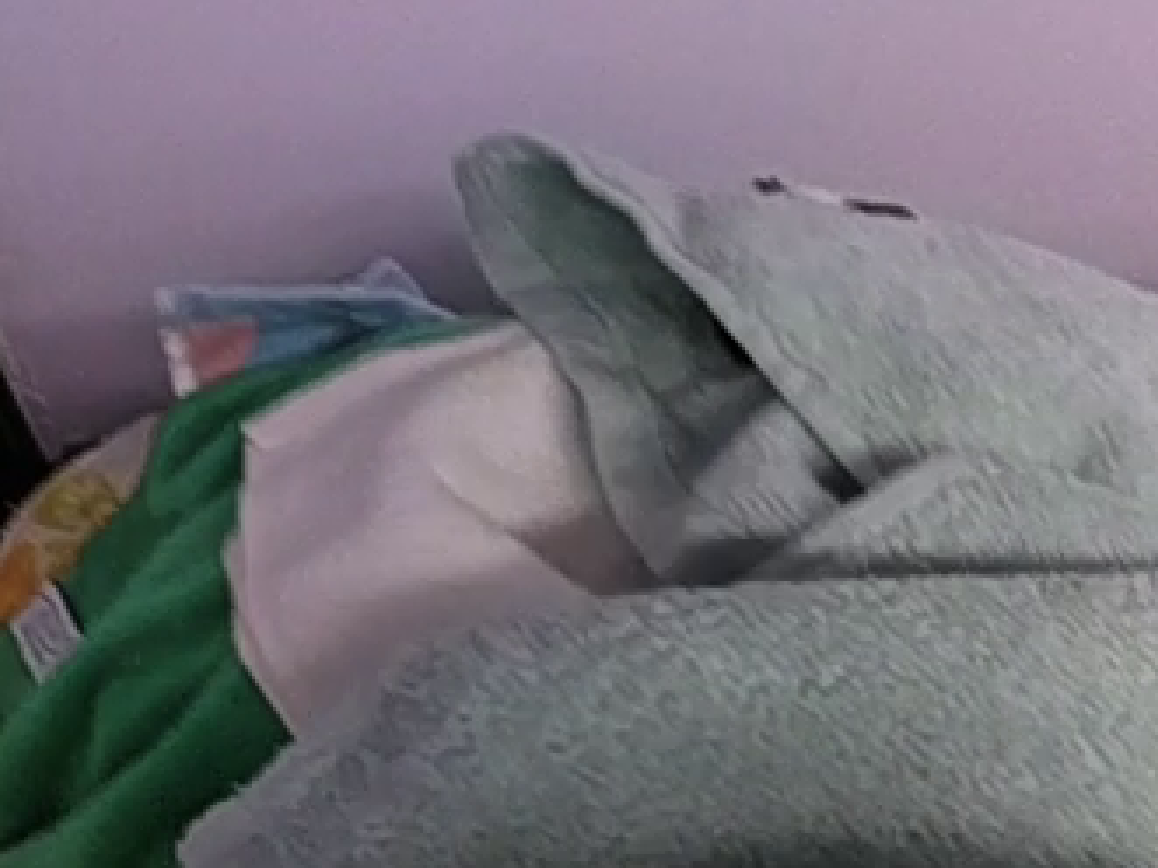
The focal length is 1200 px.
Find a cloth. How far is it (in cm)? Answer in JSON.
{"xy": [467, 516], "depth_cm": 20.9}
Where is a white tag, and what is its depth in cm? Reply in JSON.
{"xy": [47, 614], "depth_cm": 34.7}
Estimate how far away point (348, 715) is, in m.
0.171
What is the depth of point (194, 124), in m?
0.379
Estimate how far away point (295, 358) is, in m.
0.307
